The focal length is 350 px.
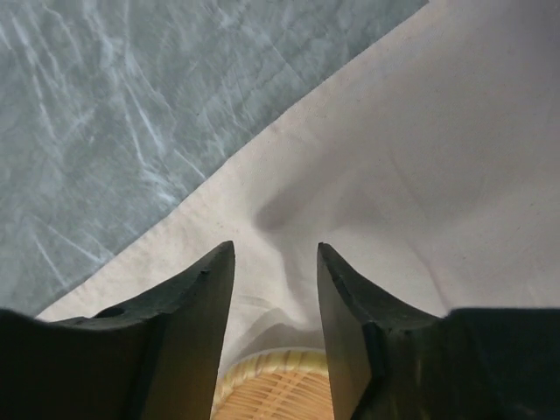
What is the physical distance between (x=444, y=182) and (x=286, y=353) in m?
0.11

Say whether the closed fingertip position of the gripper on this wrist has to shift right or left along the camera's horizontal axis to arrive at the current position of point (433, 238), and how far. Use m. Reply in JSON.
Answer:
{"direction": "right", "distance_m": 0.071}

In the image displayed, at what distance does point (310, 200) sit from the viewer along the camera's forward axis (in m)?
0.16

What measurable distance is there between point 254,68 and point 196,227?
0.08 metres

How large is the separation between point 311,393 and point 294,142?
13.2 centimetres

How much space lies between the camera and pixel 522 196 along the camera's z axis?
140 mm

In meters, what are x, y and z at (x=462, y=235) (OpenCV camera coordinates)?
(0.077, 0.012, 0.150)

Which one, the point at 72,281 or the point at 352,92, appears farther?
the point at 72,281

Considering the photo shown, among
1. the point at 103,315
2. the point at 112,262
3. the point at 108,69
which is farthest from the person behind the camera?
the point at 112,262

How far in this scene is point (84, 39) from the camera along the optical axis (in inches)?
6.27

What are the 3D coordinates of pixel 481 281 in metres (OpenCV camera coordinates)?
(0.088, 0.033, 0.155)

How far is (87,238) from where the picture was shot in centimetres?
19.4

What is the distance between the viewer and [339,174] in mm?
153

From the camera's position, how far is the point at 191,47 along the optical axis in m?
0.15

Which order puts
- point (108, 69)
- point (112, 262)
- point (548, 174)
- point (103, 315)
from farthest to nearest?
1. point (112, 262)
2. point (108, 69)
3. point (548, 174)
4. point (103, 315)

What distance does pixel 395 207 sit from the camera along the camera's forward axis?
0.499 ft

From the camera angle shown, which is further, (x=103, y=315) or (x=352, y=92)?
(x=352, y=92)

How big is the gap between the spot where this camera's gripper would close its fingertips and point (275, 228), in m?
0.02

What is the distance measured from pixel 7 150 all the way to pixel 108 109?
0.235 ft

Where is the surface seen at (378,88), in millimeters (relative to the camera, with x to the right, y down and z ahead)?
(37, -49, 139)

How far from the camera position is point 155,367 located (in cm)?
6.1

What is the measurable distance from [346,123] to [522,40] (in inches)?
2.77

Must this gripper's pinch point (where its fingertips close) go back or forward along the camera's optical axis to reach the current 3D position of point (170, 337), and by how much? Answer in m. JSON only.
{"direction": "back", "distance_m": 0.080}

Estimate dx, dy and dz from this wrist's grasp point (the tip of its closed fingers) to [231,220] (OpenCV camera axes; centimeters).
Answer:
(-2.2, -1.2, 2.2)

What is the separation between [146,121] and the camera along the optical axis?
6.48 inches

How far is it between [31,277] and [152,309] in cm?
18.9

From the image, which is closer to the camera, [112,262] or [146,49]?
[146,49]
